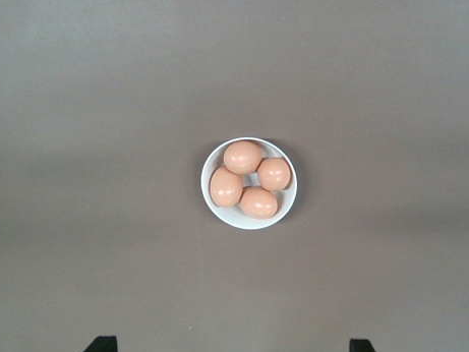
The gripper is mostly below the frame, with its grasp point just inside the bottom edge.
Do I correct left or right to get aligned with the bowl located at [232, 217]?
Pretty sure it's left.
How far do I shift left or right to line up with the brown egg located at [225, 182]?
Looks like 3 cm left.
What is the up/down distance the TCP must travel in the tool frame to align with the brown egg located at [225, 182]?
Offset is 5 cm up.
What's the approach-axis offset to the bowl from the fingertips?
Roughly 36 cm ahead of the tips.
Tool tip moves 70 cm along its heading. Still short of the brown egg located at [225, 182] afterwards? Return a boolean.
false
